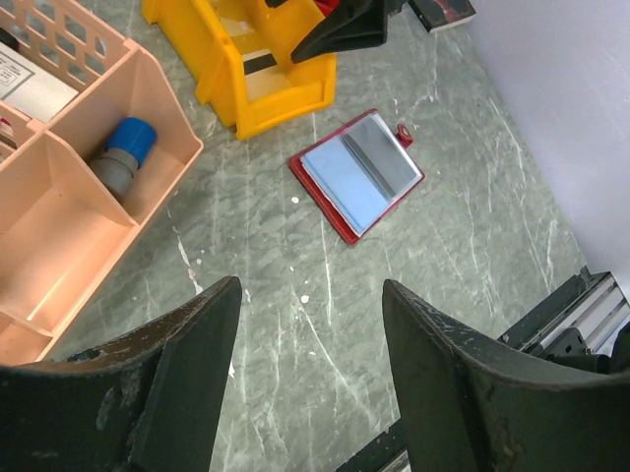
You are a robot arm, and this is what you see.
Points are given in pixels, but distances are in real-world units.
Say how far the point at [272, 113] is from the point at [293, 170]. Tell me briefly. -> It's about 57 millimetres.
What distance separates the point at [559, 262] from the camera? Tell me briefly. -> 574 millimetres.
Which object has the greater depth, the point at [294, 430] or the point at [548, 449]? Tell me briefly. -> Looks like the point at [294, 430].
